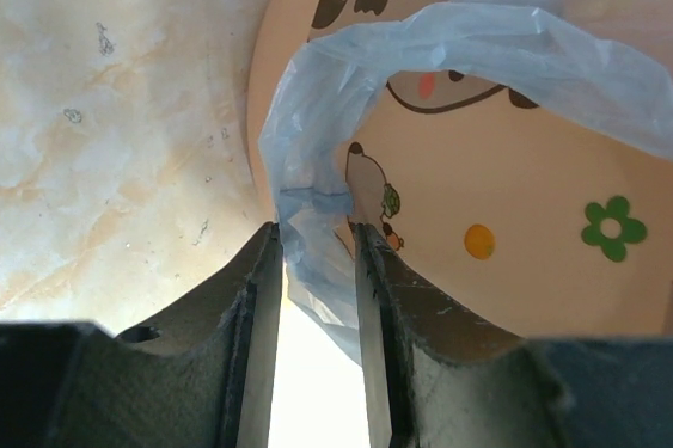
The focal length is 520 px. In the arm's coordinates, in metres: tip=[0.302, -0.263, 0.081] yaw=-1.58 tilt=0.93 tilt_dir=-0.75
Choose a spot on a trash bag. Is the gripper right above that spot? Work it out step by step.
Trash bag: at (589, 31)
Spot straight below the gripper: (299, 229)
Error right in the picture ≈ 0.018 m
Error up in the picture ≈ 0.057 m
Picture right, in the arm's axes = (cos(yaw), sin(yaw)) = (cos(-1.58), sin(-1.58)) = (-0.009, -1.000)
Picture up, in the arm's axes = (-sin(yaw), cos(yaw)) = (1.000, -0.009)
Move = error right · picture right + error up · picture up = 0.018 · (-0.009, -1.000) + 0.057 · (1.000, -0.009) = (0.057, -0.019) m
Target = tip + move = (0.302, -0.263) + (0.057, -0.019) = (0.359, -0.282) m
Distance to move = √(0.057² + (-0.019)²) = 0.060 m
Lined up (within 0.02 m)? 0.060 ≥ 0.02, so no
